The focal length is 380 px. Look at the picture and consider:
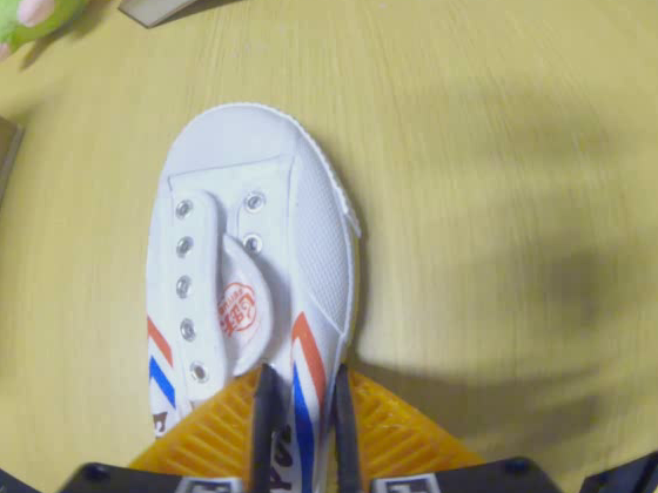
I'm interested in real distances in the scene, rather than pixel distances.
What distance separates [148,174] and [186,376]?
15.3 centimetres

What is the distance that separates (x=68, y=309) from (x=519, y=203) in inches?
11.26

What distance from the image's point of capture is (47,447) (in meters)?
0.199

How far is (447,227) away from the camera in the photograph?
0.184 meters

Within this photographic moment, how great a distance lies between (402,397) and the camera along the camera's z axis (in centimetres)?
17.0

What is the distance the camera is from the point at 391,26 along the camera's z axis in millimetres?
213

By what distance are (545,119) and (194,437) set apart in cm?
23.5

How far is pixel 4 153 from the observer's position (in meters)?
0.246

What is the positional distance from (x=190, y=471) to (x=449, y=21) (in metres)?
0.292

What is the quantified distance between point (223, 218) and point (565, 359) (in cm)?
18.0

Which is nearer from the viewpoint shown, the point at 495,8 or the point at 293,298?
the point at 293,298

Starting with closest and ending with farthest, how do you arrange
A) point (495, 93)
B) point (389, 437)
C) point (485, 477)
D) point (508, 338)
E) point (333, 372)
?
point (485, 477) → point (389, 437) → point (333, 372) → point (508, 338) → point (495, 93)

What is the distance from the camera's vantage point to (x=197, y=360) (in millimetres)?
141

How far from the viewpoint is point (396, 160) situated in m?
0.196

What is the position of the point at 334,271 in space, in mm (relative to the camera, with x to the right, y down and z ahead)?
(2, 11, 143)

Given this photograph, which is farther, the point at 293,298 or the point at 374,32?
the point at 374,32

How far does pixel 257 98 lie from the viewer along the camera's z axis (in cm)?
22.1

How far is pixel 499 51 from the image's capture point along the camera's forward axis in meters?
0.194

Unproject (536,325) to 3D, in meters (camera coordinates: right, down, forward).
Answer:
(0.101, 0.045, 0.165)

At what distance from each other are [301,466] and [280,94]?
225 mm

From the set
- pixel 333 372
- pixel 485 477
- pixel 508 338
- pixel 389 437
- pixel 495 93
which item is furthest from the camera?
pixel 495 93

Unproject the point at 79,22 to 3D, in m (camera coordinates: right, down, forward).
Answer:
(-0.275, -0.285, 0.290)
